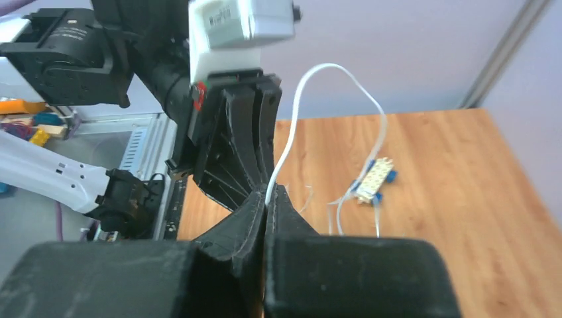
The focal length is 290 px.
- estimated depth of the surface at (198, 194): 602 mm
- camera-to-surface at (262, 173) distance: 218 mm
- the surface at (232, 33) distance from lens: 161 mm
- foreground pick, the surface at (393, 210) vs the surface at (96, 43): the surface at (96, 43)
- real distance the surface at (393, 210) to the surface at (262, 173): 419 mm
